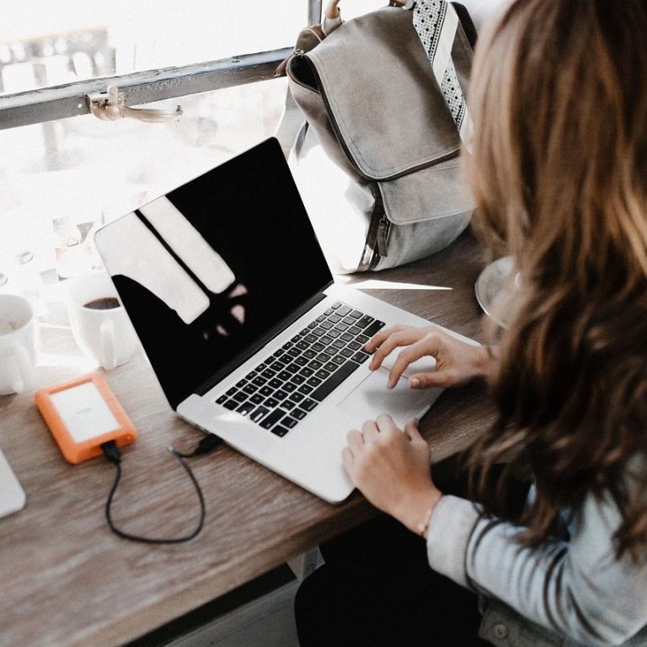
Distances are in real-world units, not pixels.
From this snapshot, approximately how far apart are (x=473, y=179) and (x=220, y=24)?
2.44ft

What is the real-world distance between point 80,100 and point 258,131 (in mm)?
380

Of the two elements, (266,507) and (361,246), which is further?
(361,246)

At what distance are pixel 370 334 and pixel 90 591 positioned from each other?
1.63ft

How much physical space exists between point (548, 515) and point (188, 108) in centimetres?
93

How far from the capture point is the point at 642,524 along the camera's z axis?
0.57m

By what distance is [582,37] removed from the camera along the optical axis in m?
0.56

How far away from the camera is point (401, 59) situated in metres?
1.11

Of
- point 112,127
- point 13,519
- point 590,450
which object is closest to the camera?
point 590,450

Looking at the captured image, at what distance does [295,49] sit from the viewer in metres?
1.11

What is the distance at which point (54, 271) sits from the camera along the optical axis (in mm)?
1157

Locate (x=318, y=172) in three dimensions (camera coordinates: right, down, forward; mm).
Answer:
(-9, -247, 1158)

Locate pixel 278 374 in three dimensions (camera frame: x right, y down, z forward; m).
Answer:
(-0.06, 0.06, 0.89)

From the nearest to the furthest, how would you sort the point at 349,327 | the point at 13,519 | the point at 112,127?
the point at 13,519 → the point at 349,327 → the point at 112,127

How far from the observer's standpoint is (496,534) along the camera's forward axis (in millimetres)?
714

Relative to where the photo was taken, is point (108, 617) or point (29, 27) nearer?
point (108, 617)

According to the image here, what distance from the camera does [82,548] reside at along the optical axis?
686 millimetres

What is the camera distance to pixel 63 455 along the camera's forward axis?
0.79 m

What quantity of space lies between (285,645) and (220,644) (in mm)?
120

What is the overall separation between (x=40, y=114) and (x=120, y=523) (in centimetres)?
65

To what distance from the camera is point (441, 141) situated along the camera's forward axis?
111 cm

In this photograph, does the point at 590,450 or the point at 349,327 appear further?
the point at 349,327

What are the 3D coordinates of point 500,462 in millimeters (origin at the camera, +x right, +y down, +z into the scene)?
(197, 154, 787)
